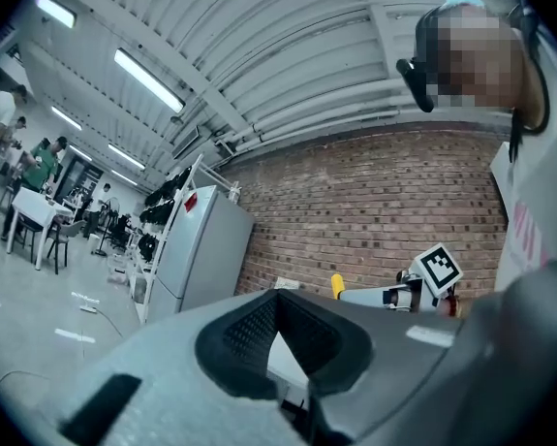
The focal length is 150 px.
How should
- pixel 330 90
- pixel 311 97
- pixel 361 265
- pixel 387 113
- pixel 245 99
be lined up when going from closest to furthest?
pixel 361 265 < pixel 387 113 < pixel 330 90 < pixel 311 97 < pixel 245 99

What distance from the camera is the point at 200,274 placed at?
0.944 meters

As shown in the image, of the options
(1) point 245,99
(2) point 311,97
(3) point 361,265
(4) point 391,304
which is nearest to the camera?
(4) point 391,304

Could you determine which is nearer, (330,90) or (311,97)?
(330,90)

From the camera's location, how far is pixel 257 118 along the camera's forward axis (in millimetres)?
1811

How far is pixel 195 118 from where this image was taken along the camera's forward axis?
1879 mm

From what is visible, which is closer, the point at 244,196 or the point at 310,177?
the point at 310,177

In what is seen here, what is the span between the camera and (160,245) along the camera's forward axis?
111.7 cm

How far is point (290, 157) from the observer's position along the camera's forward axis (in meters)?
1.639

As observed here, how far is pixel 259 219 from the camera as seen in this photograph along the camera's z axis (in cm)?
151.5

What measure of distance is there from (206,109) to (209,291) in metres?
2.408

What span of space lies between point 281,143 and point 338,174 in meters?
0.984

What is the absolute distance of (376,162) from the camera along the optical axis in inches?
41.78

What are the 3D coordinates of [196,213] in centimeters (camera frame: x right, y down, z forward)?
(-62.3, -6.8, 101.2)

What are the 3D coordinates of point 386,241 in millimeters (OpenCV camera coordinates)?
(713, 128, 842)

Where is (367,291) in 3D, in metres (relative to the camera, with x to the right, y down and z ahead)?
(0.129, 0.099, 0.184)

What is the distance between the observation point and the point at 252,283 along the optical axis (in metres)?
1.256

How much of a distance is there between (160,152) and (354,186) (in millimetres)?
4150

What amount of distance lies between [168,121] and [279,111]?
209.0 centimetres

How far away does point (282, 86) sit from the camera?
1.323 meters

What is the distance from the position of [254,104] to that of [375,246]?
6.901 ft

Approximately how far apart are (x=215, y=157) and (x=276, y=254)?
206.1 centimetres

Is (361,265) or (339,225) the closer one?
(361,265)
